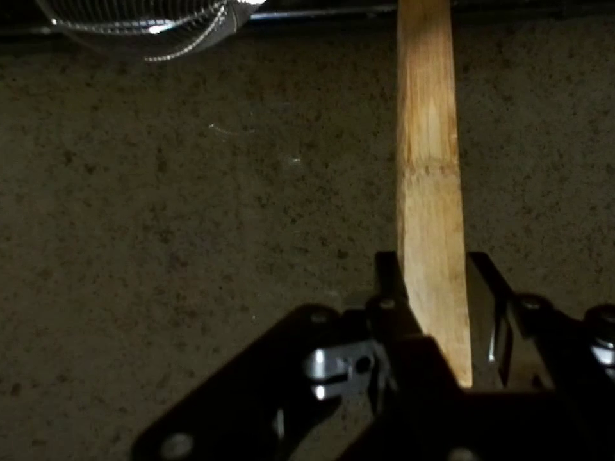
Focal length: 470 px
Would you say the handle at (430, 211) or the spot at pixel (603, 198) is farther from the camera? The spot at pixel (603, 198) is the farther one.
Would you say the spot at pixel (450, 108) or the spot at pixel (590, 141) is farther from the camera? The spot at pixel (590, 141) is the farther one.
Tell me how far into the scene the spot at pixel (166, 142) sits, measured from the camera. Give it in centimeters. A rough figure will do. Roughly 43cm from the viewpoint.
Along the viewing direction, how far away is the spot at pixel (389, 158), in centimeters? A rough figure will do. 45cm, roughly.
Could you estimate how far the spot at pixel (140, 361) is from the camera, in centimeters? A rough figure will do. Maybe 44cm.
